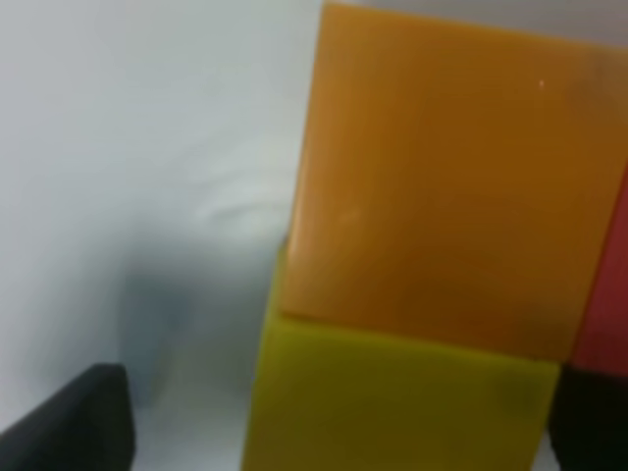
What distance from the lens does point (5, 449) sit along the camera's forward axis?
0.086 metres

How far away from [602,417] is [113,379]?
85 millimetres

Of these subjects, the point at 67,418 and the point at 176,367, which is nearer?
the point at 67,418

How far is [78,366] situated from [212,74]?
6.6 centimetres

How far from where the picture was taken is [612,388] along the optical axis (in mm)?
99

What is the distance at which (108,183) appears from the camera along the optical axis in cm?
11.6

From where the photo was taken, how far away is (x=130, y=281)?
12.0cm

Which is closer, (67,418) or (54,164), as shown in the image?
(67,418)

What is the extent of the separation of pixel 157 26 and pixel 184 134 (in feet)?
0.065

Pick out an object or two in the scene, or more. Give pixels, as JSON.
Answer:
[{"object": "yellow block", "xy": [402, 402]}, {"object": "orange block", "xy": [451, 187]}]

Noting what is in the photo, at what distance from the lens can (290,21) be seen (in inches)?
4.24

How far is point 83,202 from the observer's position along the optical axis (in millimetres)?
117

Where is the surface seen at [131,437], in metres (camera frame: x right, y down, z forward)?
(-0.037, 0.040, 0.120)

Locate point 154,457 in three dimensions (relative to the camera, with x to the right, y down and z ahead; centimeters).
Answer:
(-3.4, 4.7, 12.8)

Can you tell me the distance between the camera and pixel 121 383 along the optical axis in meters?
0.114

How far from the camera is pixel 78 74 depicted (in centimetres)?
11.2

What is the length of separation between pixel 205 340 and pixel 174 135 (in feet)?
0.136
